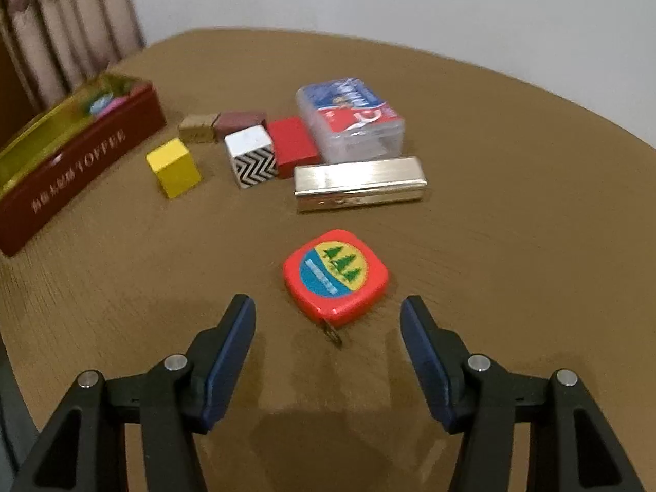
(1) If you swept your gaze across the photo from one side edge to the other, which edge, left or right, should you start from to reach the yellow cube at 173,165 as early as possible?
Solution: left
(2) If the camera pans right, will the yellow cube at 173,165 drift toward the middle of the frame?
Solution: no
